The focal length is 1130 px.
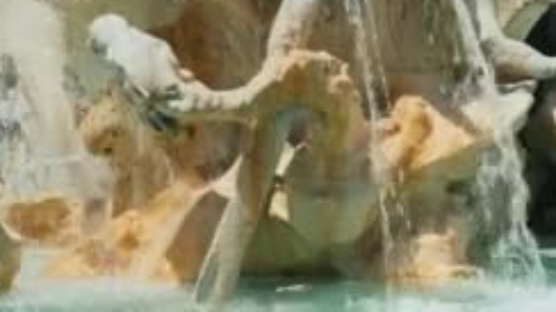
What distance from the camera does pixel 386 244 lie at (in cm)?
407

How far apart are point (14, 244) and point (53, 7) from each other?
4.47 feet

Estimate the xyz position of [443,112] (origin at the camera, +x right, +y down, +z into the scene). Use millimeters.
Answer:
(619, -161, 4207)

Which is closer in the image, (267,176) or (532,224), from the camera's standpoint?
(267,176)

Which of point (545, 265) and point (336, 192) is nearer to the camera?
point (336, 192)

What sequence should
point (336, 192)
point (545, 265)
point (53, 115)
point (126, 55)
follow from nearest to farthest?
point (126, 55) → point (336, 192) → point (545, 265) → point (53, 115)

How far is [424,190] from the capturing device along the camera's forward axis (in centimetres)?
411

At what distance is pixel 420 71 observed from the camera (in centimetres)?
433

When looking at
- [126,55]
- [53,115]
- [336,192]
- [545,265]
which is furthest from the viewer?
[53,115]

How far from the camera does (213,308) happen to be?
11.6 ft

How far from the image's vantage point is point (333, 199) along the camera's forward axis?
395 centimetres

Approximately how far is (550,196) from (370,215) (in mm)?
2407

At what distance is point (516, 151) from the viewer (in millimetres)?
4521

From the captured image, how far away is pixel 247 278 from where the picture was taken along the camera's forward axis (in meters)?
4.13

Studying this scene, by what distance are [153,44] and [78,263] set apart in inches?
49.2

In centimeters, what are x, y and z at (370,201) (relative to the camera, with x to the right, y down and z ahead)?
(32, 16, 395)

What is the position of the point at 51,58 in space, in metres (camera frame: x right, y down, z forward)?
(-1.05, -0.46, 5.42)

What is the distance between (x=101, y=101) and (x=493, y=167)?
168cm

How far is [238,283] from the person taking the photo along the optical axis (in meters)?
4.02

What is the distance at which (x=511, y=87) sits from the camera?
4.45 metres

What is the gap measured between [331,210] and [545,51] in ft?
10.8

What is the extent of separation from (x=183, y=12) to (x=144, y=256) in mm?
982
